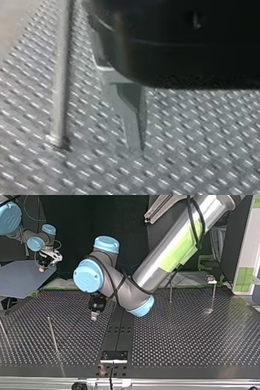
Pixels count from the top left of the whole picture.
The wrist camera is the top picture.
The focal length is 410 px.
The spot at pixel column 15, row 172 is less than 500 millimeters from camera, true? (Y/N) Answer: Y
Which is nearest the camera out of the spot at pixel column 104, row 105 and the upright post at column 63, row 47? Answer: The upright post at column 63, row 47
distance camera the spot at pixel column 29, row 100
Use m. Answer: 0.395 meters
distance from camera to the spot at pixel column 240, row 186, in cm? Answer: 32.5 centimeters
